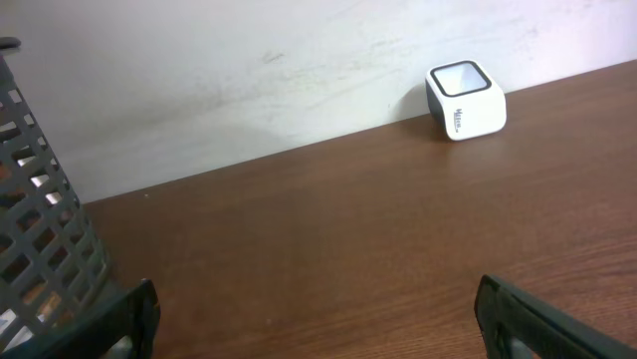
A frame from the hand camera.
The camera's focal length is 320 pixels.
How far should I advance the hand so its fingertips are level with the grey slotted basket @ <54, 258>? 18.1 centimeters
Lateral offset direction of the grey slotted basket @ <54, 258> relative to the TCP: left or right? Left
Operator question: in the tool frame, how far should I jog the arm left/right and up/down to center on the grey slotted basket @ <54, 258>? 26.5 centimeters left and 13.8 centimeters down
